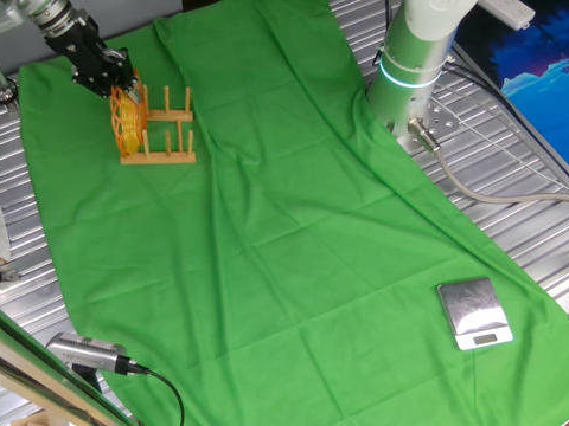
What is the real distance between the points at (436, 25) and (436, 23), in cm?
0.6
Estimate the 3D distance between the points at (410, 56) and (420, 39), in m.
0.044
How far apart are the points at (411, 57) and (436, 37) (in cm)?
6.2
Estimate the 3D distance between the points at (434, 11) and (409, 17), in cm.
4.6
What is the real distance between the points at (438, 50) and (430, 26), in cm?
6.7
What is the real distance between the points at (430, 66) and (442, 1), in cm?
16.0
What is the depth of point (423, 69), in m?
1.036
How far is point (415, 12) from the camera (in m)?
0.921
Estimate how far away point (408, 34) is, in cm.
97.7
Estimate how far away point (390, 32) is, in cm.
102.5
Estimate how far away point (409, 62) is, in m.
1.025
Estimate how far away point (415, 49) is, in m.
0.995
